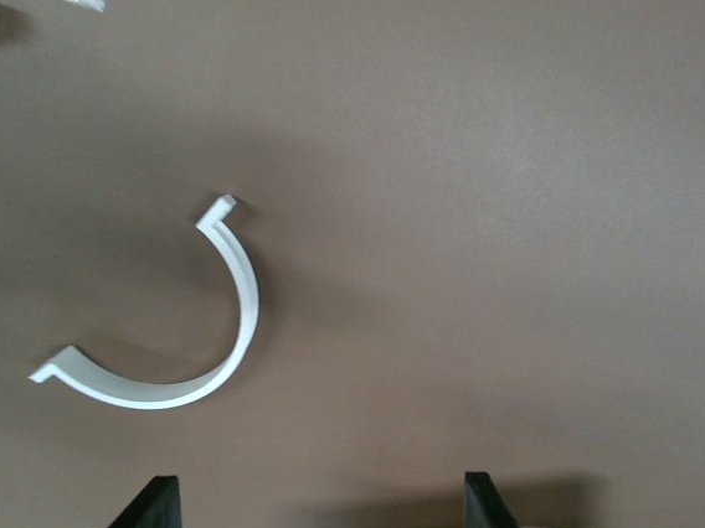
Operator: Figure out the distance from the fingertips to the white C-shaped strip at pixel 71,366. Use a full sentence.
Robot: The gap from the gripper tips to the white C-shaped strip at pixel 71,366 is around 0.274 m.
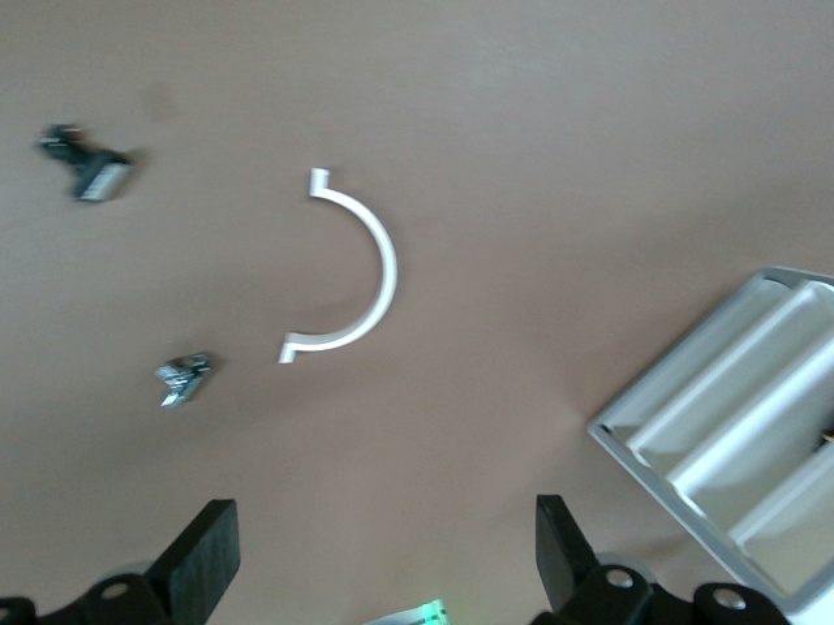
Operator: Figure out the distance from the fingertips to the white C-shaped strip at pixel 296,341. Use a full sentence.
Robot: The gap from the gripper tips to the white C-shaped strip at pixel 296,341 is around 0.374 m.
